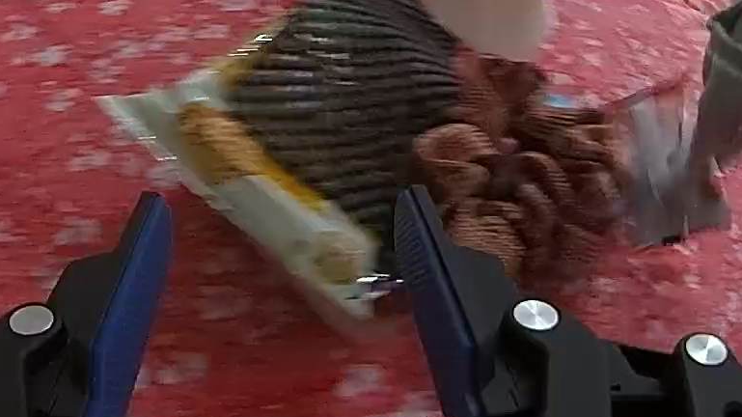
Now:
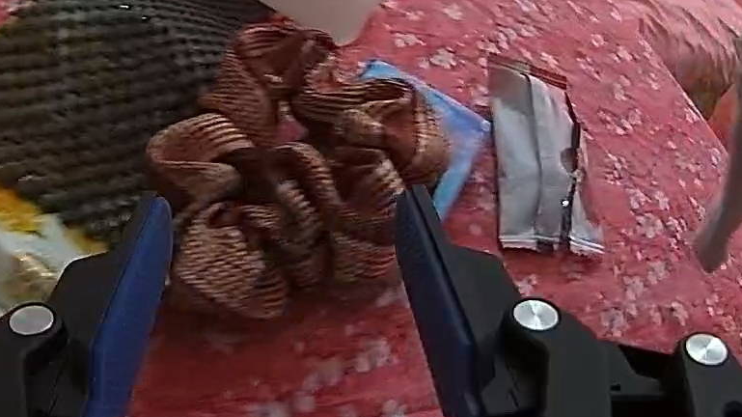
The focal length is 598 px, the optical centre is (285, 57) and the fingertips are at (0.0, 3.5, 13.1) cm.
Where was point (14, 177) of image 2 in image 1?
[293, 165]
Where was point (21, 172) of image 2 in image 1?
[298, 161]
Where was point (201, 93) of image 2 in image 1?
[439, 106]
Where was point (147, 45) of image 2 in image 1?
[385, 60]
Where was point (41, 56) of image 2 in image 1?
[307, 59]
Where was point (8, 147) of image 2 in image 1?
[285, 137]
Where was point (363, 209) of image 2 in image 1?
[591, 210]
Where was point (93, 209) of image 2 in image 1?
[360, 198]
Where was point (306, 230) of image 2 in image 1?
[546, 224]
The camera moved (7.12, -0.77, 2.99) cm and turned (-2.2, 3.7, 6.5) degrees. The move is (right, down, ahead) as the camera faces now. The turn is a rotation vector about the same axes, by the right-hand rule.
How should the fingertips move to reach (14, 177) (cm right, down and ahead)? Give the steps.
In image 1: (293, 165)
Lens distortion: too large to triangulate
Depth by eye: about 15.2 cm
Right of the camera: about -7.5 cm
Down from the camera: about 3.3 cm
Offset = (right, down, depth) - fingertips = (-7.5, 3.3, 15.2) - (0.0, 3.5, 13.1) = (-7.5, -0.2, 2.1) cm
If I closed now, would that point be between the fingertips? no
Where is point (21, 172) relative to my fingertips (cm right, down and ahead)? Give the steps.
In image 1: (298, 161)
Lens distortion: too large to triangulate
Depth by eye: about 15.4 cm
Right of the camera: about -7.4 cm
Down from the camera: about 3.2 cm
Offset = (right, down, depth) - fingertips = (-7.4, 3.2, 15.4) - (0.0, 3.5, 13.1) = (-7.4, -0.3, 2.3) cm
If I closed now, would that point be between the fingertips? no
